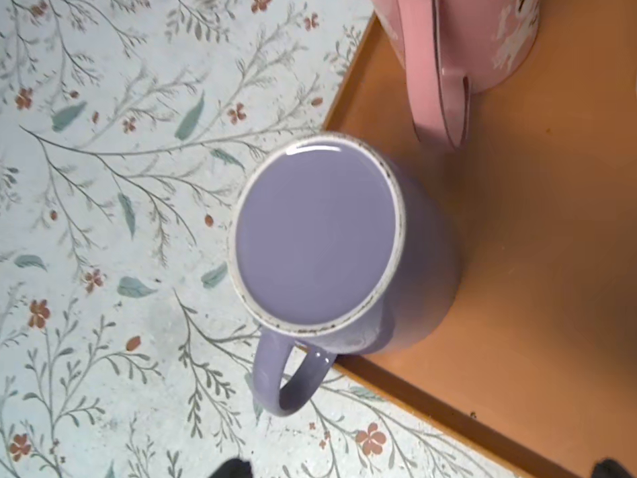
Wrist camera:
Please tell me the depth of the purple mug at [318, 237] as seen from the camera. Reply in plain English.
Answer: Measured from the camera, the purple mug at [318, 237] is 17.5 cm away.
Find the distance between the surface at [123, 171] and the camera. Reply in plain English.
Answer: From the lens, the surface at [123, 171] is about 35.2 cm away.
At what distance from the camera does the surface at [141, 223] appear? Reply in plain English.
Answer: The surface at [141, 223] appears at a camera distance of 33.5 cm.
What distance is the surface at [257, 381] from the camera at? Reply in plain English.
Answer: The range from the camera to the surface at [257, 381] is 20.0 cm.
